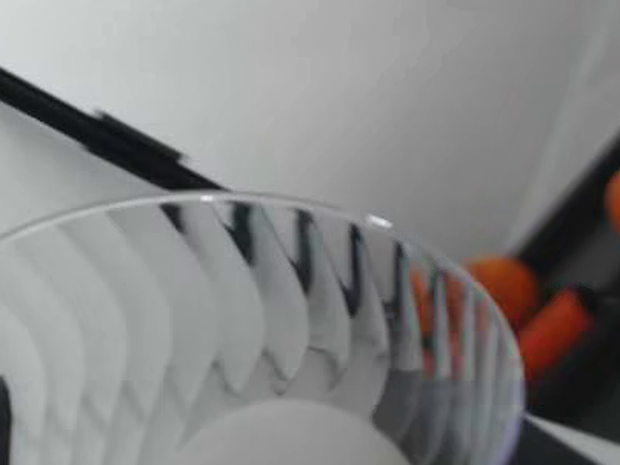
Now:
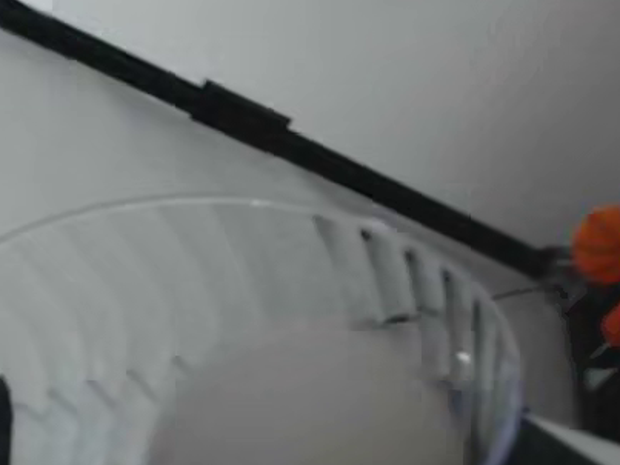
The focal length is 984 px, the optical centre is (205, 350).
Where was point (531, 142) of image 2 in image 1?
[414, 188]
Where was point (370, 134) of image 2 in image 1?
[260, 172]
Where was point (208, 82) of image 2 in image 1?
[100, 112]
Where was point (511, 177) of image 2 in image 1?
[394, 221]
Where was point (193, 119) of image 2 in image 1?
[86, 150]
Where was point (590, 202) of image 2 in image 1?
[466, 247]
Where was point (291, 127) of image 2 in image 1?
[182, 162]
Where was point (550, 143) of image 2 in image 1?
[431, 190]
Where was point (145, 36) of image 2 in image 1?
[38, 61]
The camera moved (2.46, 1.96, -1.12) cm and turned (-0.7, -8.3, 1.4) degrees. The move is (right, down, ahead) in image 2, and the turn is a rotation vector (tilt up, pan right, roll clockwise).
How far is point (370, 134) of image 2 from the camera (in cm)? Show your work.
In image 1: (260, 172)
Lens distortion: small
With the camera's turn undone = (260, 172) rotated by (0.7, 8.3, -1.4) degrees = (401, 153)
Shift in x = 401 - 370 = 31 px
Pixels from centre = 401 - 205 = 196 px
Depth = (focal length * move right - pixels from centre * move ahead) / shift = (984 * 2.46 - 196 * (-1.12)) / 31 = (2420.64 - (-219.52)) / 31 = 2640.16 / 31 = 85.2 cm
